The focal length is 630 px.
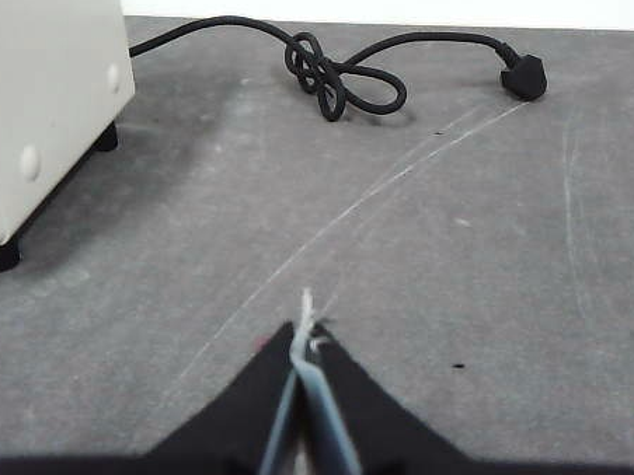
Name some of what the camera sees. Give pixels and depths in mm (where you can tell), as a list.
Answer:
- cord (335, 70)
- table (476, 245): 365 mm

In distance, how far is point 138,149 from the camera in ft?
1.511

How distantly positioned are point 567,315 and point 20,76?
296 mm

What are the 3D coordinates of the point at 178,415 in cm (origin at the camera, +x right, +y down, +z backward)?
(-5.7, 7.4, -26.5)

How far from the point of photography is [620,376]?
0.285 metres

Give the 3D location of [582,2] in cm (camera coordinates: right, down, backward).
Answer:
(28.4, -25.3, -67.8)

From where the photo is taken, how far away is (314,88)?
1.777ft

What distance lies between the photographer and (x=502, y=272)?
0.344m

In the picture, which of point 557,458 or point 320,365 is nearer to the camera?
point 320,365

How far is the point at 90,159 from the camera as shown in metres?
0.447

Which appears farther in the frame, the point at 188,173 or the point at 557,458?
the point at 188,173

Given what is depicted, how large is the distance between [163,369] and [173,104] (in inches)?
11.85

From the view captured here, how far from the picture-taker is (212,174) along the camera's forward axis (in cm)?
43.2

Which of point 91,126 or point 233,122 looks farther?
point 233,122

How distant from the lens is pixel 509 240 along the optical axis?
0.369 m

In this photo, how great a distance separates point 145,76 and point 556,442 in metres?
0.468

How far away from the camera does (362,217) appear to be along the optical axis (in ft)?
1.274

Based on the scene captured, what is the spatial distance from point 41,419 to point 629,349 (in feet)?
0.856
